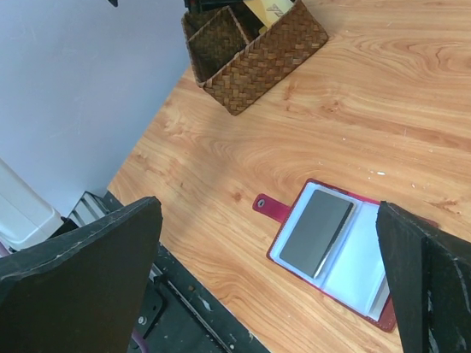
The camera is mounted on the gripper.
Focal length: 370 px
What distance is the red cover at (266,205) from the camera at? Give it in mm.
445 millimeters.
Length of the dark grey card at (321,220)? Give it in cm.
8.4 centimeters.
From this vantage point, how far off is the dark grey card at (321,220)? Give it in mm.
385 millimeters.
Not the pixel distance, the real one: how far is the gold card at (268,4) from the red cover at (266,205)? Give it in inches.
11.7 inches.
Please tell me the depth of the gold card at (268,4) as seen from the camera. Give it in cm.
53.5 centimeters.
